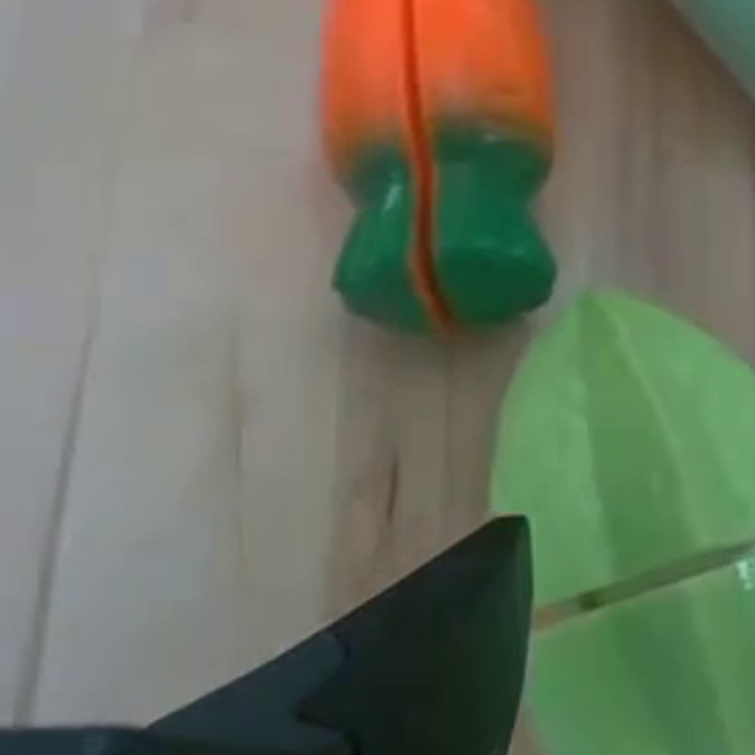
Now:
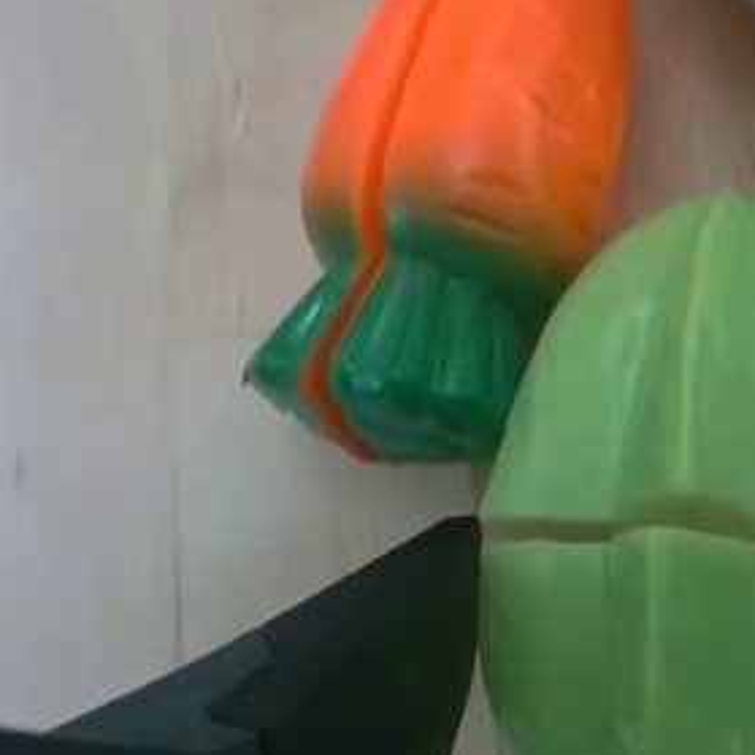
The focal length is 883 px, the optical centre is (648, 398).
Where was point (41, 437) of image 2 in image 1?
out of view
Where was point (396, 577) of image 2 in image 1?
on the gripper
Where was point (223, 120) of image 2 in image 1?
out of view
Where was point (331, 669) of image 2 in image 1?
on the gripper
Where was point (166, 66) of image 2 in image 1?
out of view
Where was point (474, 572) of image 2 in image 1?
on the gripper
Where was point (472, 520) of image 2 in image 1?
on the gripper
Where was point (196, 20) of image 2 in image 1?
out of view
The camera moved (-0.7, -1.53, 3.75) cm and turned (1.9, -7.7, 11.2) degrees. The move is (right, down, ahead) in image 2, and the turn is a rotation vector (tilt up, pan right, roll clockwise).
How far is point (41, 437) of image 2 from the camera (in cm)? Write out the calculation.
In image 1: out of view, so can't triangulate
Depth ≈ 13.4 cm
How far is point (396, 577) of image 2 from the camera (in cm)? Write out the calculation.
In image 1: it moves with the camera, so can't triangulate
Depth ≈ 8.5 cm
